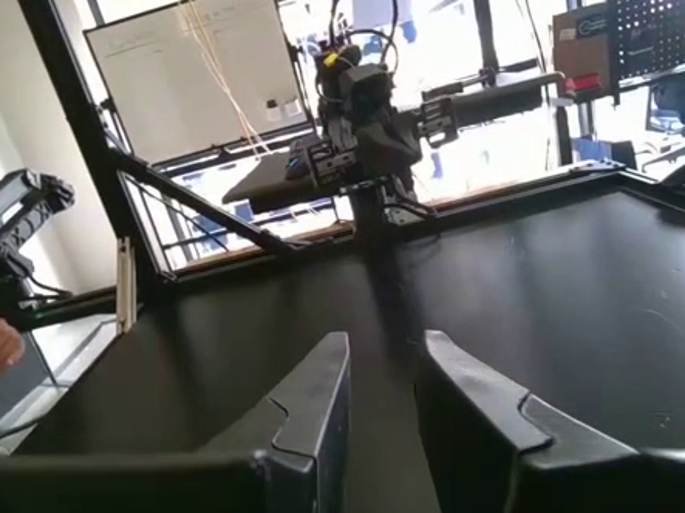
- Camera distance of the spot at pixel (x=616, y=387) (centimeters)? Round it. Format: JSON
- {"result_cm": 33}
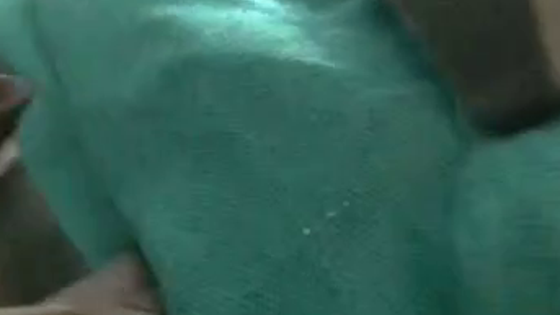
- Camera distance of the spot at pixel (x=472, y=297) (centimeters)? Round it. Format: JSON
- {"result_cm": 7}
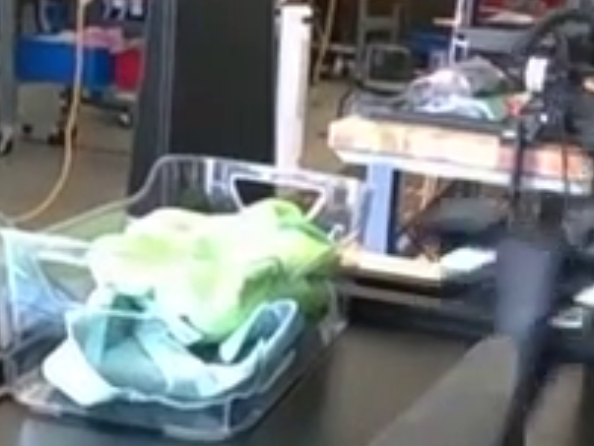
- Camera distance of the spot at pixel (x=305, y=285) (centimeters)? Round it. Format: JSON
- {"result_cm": 64}
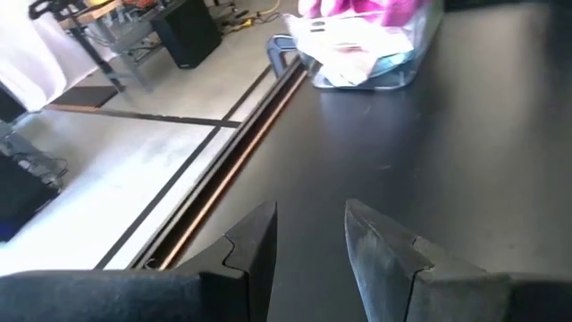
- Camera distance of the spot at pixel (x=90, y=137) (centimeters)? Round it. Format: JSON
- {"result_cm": 282}
